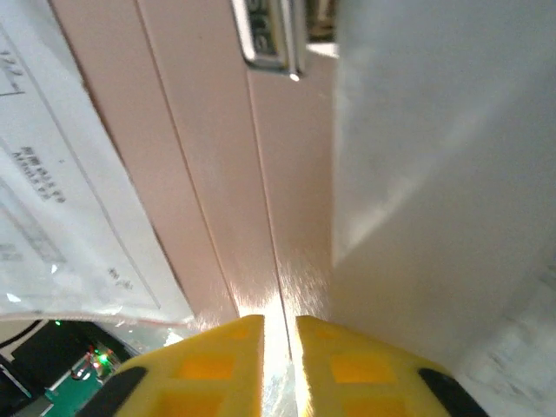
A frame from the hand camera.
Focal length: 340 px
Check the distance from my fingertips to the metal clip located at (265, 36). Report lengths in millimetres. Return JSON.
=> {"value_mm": 73}
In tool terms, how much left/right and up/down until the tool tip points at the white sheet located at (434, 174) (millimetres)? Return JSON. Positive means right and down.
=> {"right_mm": 22, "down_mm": -54}
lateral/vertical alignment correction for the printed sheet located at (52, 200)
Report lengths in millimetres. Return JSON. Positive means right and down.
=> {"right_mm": -75, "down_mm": -25}
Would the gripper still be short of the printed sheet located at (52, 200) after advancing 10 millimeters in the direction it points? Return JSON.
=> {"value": true}
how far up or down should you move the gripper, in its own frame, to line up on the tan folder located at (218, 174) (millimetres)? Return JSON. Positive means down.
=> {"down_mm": -44}
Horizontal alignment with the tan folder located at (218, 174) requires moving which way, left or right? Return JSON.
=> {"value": "left"}
